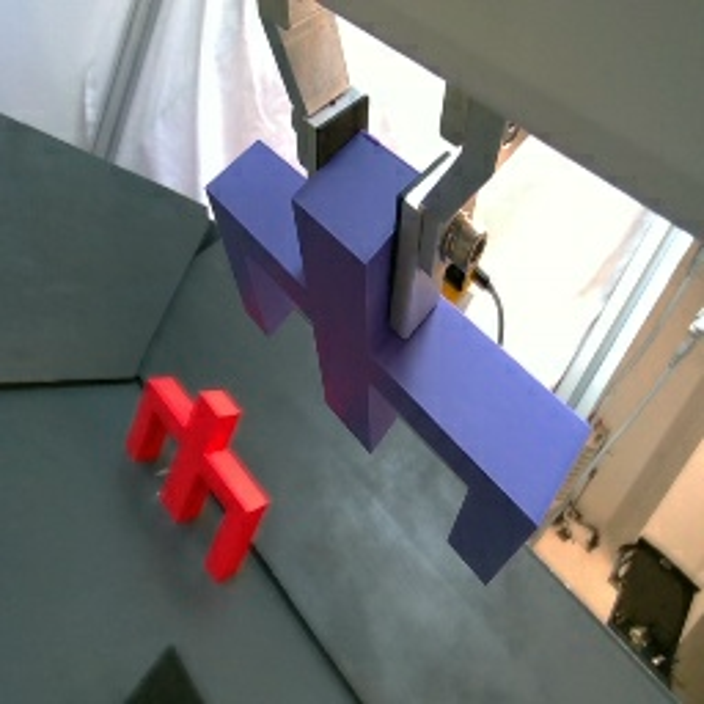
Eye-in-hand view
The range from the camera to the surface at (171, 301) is 60 centimeters.
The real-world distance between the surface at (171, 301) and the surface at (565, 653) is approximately 56 centimeters.
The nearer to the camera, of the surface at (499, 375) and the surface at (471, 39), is the surface at (471, 39).
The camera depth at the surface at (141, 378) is 55 centimeters.
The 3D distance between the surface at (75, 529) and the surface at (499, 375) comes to 36 centimeters.
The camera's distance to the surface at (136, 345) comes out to 54 centimeters.
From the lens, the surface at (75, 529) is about 35 centimeters away.
